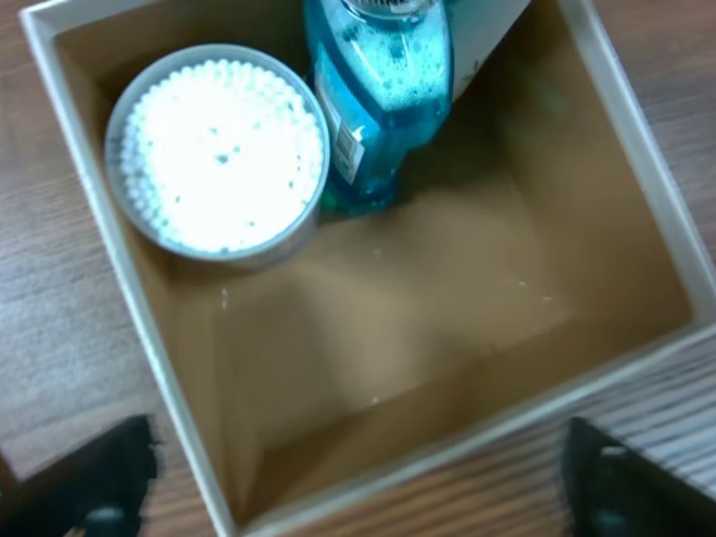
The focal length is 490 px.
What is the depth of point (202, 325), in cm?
23.8
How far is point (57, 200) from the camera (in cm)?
25.1
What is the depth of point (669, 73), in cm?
28.5
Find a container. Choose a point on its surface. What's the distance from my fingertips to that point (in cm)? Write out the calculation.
Where the fingertips would meet: at (356, 441), depth ≈ 9.5 cm
Container: at (245, 255), depth ≈ 17.6 cm
Ahead = object depth − fingertip depth = 17.6 − 9.5 = 8.1 cm
Right of the fingertips ≈ -4.1 cm
Down from the fingertips ≈ -3.9 cm
Total distance = √(ahead² + right² + down²) = √(8.1² + (-4.1)² + (-3.9)²) = 9.9 cm
